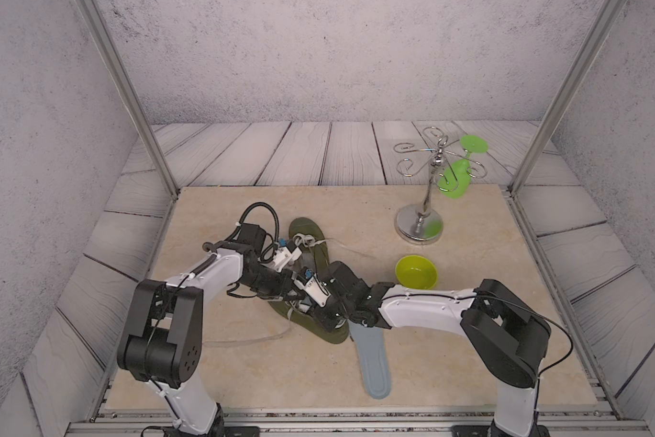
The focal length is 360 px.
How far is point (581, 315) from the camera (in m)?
0.964
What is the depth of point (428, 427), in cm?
78.0
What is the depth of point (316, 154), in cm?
116.4
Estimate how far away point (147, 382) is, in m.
0.514
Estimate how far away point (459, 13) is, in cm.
85.5
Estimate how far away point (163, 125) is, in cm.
108.2
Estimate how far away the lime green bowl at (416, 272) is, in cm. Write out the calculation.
Edges: (395, 272), (438, 272)
Physical size ≈ 11.4 cm
Size in pixels = 438 − 395 = 43 px
Distance = focal length × physical size / size in pixels = 360 × 11.4 / 43 = 95.4 cm
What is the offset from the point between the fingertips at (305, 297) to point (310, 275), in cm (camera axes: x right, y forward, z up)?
1.4, -8.2, 6.8
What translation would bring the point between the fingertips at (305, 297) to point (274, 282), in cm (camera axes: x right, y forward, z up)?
-6.6, -7.3, 5.0
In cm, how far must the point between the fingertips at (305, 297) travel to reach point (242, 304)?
19.7
